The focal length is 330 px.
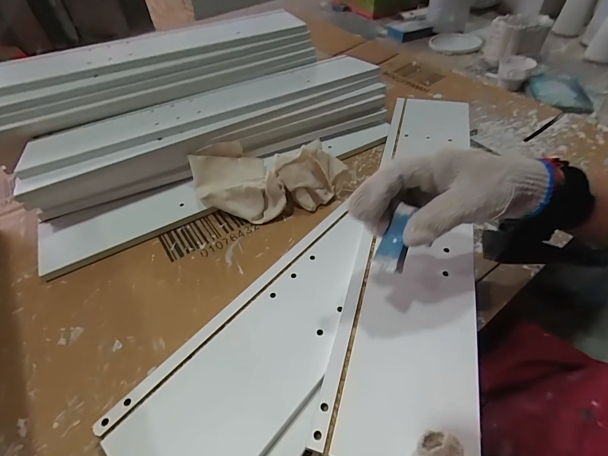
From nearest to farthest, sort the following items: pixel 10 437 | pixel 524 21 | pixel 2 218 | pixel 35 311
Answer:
pixel 10 437, pixel 35 311, pixel 2 218, pixel 524 21

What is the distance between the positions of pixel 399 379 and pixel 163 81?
21.19 inches

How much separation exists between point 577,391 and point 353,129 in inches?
17.45

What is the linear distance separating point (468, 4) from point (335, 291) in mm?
960

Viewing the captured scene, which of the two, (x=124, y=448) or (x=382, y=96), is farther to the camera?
(x=382, y=96)

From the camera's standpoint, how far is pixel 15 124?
1.555 ft

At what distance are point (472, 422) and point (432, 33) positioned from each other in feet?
3.134

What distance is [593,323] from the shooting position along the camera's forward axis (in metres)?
1.101

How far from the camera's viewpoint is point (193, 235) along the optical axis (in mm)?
437

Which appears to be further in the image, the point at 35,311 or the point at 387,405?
the point at 35,311

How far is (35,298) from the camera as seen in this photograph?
383 mm

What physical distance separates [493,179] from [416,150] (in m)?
0.381

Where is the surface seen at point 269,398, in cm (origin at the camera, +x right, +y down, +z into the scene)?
(-3.0, 14.7, 28.1)

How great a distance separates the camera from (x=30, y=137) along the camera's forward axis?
48.5 cm

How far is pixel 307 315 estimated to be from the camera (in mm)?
326

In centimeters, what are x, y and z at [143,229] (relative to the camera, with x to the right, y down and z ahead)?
(-22.0, 0.2, 44.8)

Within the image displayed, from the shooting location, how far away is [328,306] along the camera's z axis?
332 mm

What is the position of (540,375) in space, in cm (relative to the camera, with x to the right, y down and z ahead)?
(23.6, 14.8, 32.6)

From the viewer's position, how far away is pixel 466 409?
10.04 inches

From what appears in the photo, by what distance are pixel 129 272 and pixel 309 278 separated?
22.5cm

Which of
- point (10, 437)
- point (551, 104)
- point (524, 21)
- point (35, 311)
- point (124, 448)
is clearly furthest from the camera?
point (524, 21)

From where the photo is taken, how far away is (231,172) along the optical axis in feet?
1.603

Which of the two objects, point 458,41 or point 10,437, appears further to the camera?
point 458,41
